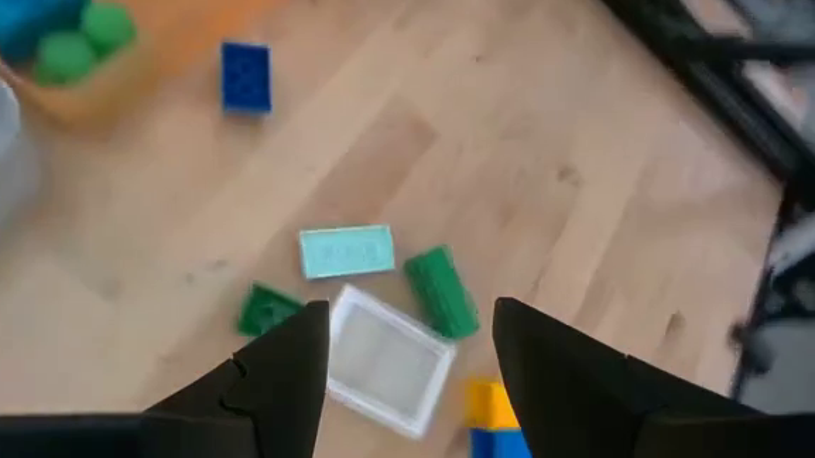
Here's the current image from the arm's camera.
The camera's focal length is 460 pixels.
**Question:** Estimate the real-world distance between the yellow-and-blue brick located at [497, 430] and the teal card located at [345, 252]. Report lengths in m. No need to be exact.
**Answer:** Straight-line distance, the yellow-and-blue brick located at [497, 430] to the teal card located at [345, 252]: 0.16 m.

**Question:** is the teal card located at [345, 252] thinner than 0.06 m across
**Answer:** Yes

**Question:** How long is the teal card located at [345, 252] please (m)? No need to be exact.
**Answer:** At its longest, the teal card located at [345, 252] measures roughly 0.07 m.

